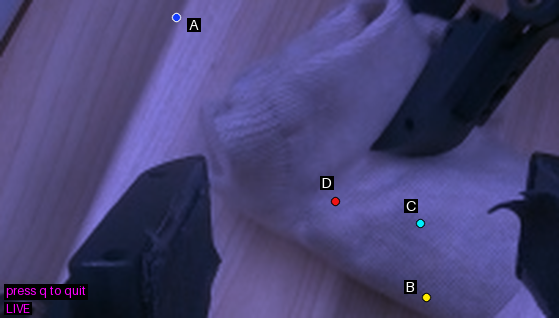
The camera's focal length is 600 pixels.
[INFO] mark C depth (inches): 5.3
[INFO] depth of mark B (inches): 5.5
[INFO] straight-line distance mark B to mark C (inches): 0.8
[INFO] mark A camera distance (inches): 7.5
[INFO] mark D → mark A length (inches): 3.4
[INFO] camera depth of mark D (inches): 5.5
